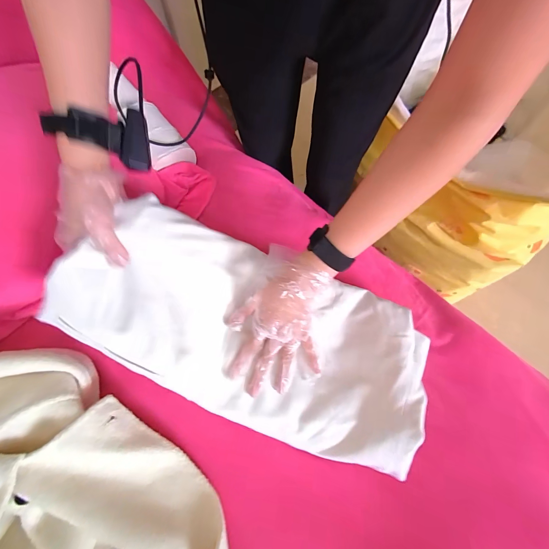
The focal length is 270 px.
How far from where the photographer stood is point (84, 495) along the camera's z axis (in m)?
0.316

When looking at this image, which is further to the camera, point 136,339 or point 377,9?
point 377,9

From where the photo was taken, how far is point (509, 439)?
35.4 cm

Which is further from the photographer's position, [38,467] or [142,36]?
[142,36]

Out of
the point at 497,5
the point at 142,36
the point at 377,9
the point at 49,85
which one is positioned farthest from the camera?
the point at 142,36

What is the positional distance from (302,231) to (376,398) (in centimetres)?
27.9

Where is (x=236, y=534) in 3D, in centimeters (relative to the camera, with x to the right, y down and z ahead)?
(-4.6, 31.1, 32.6)

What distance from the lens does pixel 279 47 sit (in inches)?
16.50

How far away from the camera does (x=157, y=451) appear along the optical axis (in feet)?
1.134

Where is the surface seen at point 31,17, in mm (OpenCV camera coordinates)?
(-228, -240, 255)

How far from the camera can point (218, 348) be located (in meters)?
0.344

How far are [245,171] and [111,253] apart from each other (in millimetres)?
341

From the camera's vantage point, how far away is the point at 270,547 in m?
0.327

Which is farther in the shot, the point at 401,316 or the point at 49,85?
the point at 401,316

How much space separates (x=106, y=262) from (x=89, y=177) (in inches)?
3.80

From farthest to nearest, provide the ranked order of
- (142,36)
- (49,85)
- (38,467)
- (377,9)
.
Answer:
(142,36) → (377,9) → (38,467) → (49,85)

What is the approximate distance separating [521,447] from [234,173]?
0.627 m

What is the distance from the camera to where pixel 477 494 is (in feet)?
1.071

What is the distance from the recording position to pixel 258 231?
0.488 meters

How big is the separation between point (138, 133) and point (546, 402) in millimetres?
653

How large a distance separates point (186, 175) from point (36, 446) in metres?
0.458

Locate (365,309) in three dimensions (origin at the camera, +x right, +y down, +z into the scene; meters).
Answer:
(0.130, 0.050, 0.390)

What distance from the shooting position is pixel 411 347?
0.364m
